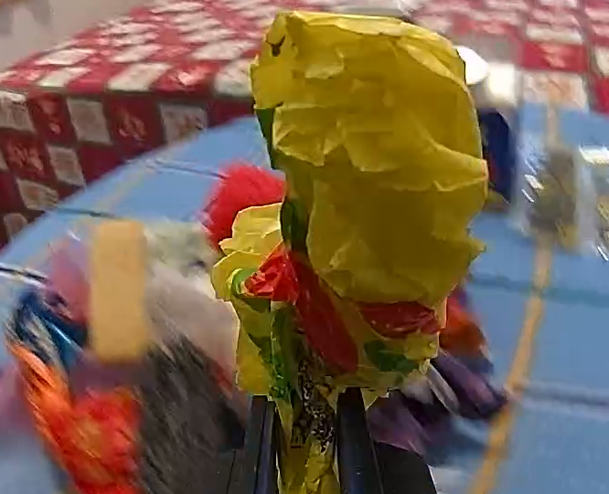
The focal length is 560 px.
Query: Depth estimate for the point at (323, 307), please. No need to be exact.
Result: ~9 centimetres.
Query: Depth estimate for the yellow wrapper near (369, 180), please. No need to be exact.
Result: ~8 centimetres.
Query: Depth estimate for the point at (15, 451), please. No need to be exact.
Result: ~24 centimetres.
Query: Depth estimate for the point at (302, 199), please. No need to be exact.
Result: ~9 centimetres.
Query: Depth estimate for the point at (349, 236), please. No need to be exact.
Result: ~8 centimetres.
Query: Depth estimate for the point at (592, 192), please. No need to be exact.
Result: ~36 centimetres.
